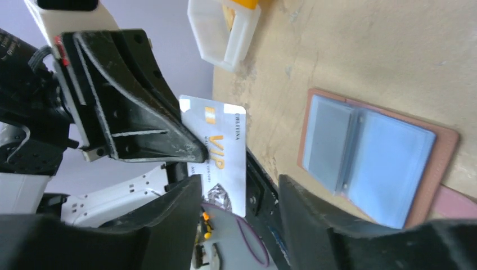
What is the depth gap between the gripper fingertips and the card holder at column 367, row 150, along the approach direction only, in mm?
64
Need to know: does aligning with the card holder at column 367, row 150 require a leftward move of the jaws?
No.
